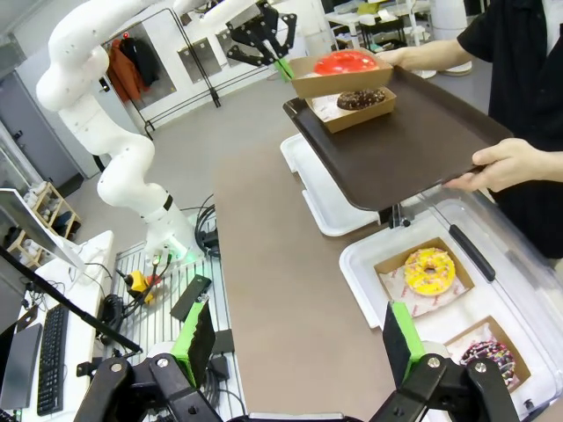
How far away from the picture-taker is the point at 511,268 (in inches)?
18.39

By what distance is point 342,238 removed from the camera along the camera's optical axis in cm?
67.5

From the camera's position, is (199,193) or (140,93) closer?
(199,193)

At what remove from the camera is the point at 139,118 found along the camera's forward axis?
3916 mm

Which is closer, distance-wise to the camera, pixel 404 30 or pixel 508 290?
pixel 508 290

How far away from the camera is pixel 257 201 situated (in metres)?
0.861

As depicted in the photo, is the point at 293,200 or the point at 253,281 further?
the point at 293,200

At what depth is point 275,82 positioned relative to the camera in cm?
383.5

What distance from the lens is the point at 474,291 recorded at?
479mm

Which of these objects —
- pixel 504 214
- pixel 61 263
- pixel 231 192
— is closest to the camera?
pixel 504 214

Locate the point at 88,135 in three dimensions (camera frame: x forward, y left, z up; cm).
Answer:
(70.3, 50.4, 21.3)

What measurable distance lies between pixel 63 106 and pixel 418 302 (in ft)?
2.886

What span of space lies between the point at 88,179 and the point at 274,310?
4.264m

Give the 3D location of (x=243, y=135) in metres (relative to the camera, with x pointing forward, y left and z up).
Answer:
(3.054, 0.383, 0.806)

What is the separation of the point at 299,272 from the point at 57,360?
762 mm

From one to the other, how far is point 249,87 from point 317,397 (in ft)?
13.570

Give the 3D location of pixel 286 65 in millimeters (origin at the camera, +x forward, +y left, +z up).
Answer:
(451, -6, 233)

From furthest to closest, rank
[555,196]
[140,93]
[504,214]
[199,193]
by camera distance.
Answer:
[140,93], [199,193], [504,214], [555,196]

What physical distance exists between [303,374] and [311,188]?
46.3cm

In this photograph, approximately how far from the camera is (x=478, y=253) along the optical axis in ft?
1.085

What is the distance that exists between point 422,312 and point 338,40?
3393mm

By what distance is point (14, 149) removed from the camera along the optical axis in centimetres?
294.4

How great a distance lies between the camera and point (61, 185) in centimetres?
374.5
